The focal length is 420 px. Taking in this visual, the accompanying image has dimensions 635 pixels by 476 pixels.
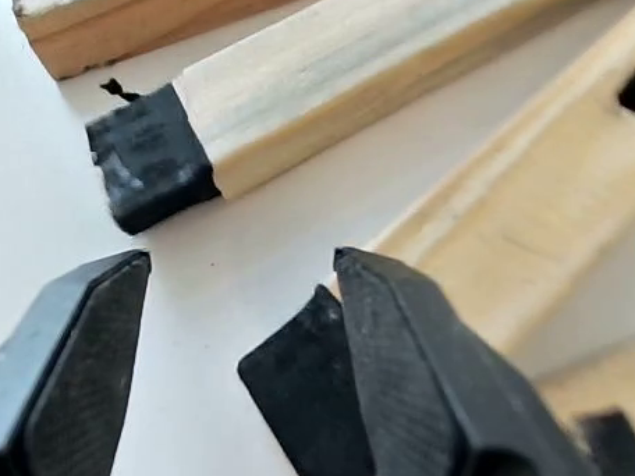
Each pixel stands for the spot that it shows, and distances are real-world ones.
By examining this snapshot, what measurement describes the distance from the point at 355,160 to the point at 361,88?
0.021 meters

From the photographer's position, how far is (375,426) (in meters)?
0.077

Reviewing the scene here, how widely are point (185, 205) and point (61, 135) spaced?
0.172 feet

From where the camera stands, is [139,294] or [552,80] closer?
[139,294]

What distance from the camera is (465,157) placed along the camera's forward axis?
130mm

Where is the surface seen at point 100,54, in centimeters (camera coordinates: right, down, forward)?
(-7.3, -6.2, 13.4)

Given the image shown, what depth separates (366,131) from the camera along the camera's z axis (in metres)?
0.133

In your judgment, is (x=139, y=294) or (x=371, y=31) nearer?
(x=139, y=294)

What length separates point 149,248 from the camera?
4.57 inches

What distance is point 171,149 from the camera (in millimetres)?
113

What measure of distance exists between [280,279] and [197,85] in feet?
0.200

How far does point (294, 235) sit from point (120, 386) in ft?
0.201

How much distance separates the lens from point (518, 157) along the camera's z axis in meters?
0.117

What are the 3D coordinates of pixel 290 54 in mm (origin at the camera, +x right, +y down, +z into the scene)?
(-8, -53, 123)

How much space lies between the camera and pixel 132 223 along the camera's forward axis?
11.1 centimetres

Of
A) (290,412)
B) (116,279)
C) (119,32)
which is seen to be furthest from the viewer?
(119,32)

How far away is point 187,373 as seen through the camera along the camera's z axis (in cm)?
10.3

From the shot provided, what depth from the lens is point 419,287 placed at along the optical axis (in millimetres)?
75

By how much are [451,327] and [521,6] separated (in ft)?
0.361

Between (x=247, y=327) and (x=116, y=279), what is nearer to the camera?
(x=116, y=279)

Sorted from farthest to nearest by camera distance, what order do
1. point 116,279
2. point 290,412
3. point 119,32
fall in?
point 119,32
point 290,412
point 116,279

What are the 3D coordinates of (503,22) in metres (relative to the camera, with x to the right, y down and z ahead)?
(0.054, -0.063, 0.133)

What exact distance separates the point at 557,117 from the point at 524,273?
44mm
